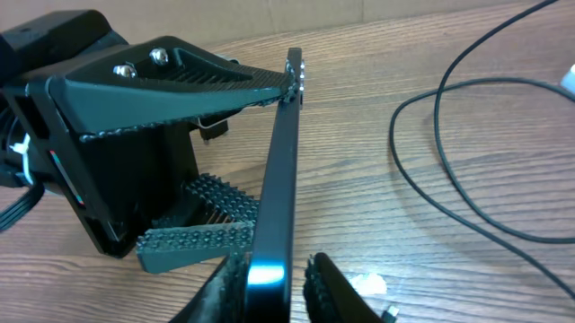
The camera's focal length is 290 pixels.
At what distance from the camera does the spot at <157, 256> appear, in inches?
Approx. 5.6 inches

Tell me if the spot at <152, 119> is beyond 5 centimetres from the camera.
Yes

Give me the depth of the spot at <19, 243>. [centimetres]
Approx. 38.5 centimetres

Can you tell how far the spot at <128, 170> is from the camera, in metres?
Approx. 0.140 metres

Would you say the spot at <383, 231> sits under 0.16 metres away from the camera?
No

